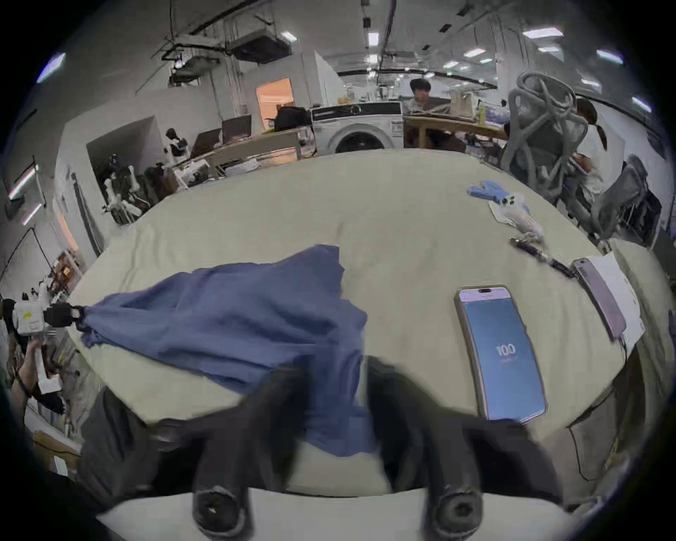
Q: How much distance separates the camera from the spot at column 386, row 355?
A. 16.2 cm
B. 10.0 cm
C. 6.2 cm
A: A
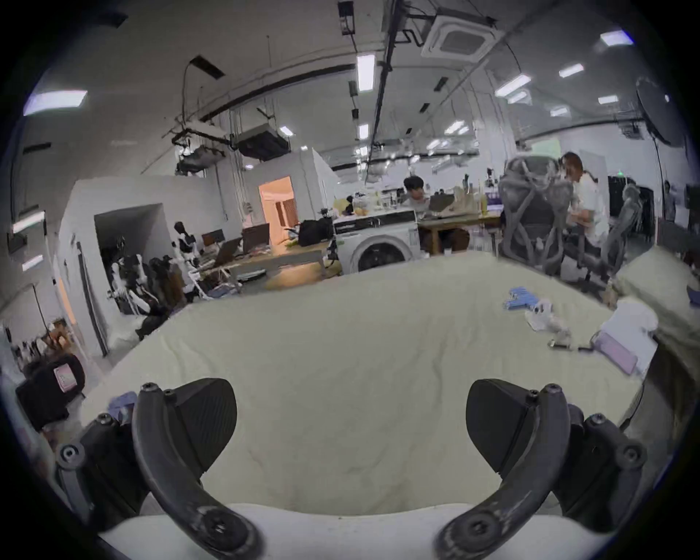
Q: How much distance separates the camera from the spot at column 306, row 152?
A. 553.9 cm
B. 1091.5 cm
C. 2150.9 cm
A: A
